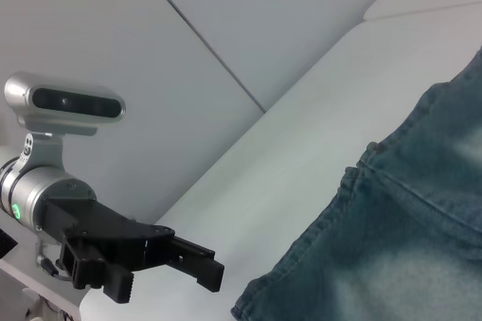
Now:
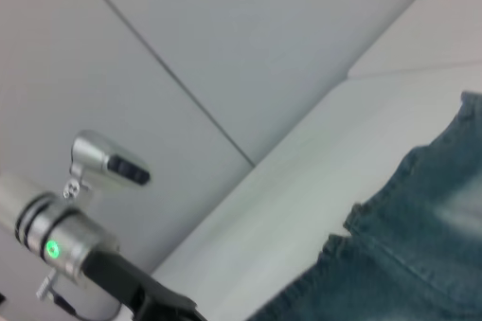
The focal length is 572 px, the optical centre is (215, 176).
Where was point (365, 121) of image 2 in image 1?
[381, 62]
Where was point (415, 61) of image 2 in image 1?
[435, 0]
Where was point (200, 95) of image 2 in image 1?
[211, 36]
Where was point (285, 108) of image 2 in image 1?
[298, 52]
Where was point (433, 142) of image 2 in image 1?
[453, 79]
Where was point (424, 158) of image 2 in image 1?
[444, 95]
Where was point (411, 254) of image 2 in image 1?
[429, 188]
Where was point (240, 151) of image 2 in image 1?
[251, 95]
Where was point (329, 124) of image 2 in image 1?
[343, 67]
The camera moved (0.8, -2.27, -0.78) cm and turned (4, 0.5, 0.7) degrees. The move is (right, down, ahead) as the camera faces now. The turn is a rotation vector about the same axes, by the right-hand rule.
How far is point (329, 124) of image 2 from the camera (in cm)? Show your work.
Match in image 1: (343, 67)
Lens distortion: small
Without the rotation = (343, 67) rotated by (-4, -0.5, -0.7) degrees = (335, 107)
Shift in y = 107 - 124 = -17 px
Pixels from centre = 107 - 176 = -69 px
Depth = (focal length * move down - pixels from centre * move ahead) / shift = (572 * (-2.27) - (-69) * (-0.78)) / (-17) = (-1298.44 - 53.82) / (-17) = -1352.26 / (-17) = 79.5 cm
